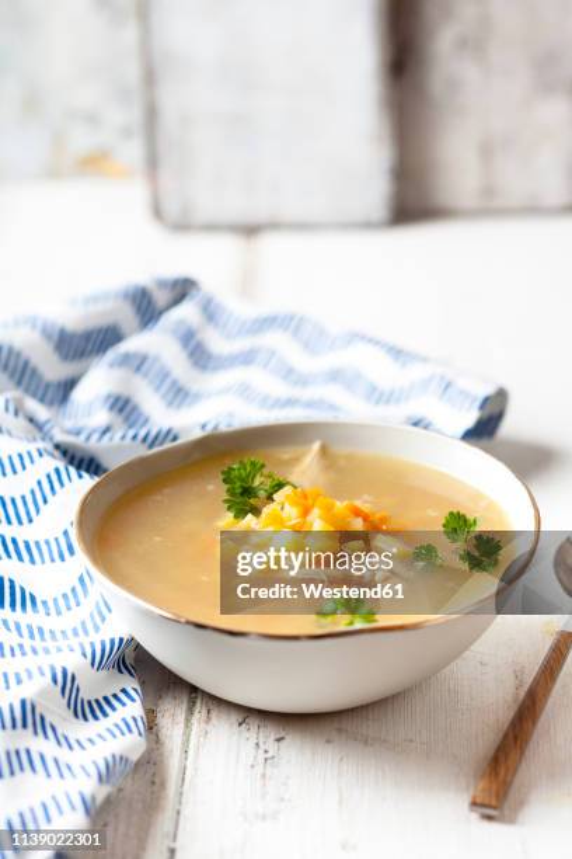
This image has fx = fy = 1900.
| the bowl rim seen at x=292, y=637 camera range | 687 mm |
| the white ceramic bowl seen at x=328, y=653 distance from viewpoint | 694 mm |
| farther item, the surface at x=213, y=413 vs the surface at x=105, y=640 | the surface at x=213, y=413 |
| straight-line distance the surface at x=105, y=640 to the white ceramic bowl seen at x=328, y=653 | 119 mm |
| closer: the surface at x=429, y=602 or the surface at x=3, y=510 | the surface at x=429, y=602 |
| direct distance the surface at x=213, y=413–the bowl rim seen at x=292, y=637 | 328 mm |
| straight-line distance the surface at x=3, y=510 to the surface at x=429, y=602 | 228 mm |
